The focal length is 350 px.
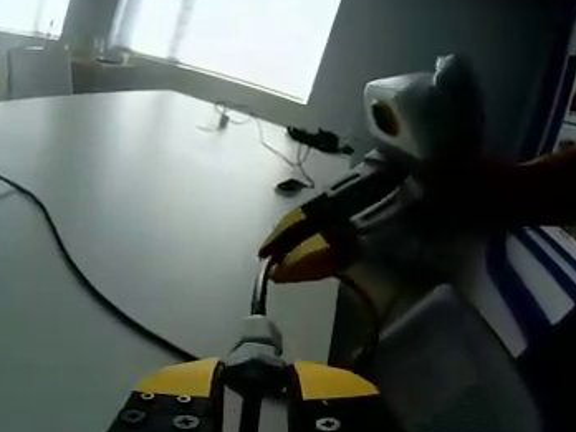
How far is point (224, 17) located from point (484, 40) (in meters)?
1.85

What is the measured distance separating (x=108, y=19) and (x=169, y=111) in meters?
1.85

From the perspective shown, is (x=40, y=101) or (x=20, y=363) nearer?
(x=20, y=363)

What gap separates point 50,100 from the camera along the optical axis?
1.06m

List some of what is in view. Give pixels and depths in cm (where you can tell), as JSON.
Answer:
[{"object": "cable", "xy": [260, 285]}, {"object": "gland", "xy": [252, 341], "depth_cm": 12.8}]

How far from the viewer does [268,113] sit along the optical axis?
2.38 m

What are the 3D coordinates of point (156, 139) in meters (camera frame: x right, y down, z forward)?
(-0.404, -0.236, 1.011)

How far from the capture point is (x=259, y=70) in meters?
2.36

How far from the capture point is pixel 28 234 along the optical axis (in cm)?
40.4

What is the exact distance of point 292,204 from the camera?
876 mm

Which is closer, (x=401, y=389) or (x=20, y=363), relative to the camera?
(x=20, y=363)

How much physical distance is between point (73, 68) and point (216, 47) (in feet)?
3.52

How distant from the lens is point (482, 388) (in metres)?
0.25

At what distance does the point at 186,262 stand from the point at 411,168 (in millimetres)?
375

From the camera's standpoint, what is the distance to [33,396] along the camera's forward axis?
219mm

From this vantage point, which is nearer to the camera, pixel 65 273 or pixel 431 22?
pixel 65 273

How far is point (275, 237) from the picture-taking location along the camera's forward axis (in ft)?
0.88

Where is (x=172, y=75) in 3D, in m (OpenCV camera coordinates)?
(-0.872, -1.088, 2.442)
